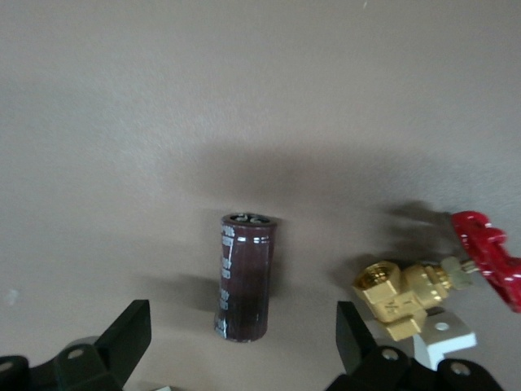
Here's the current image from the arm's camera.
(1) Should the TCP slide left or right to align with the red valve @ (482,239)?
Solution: Right.
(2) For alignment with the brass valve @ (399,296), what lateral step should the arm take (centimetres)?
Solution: 8.0 centimetres right.
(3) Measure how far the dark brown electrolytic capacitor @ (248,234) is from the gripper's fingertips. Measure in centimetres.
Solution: 4.6 centimetres.
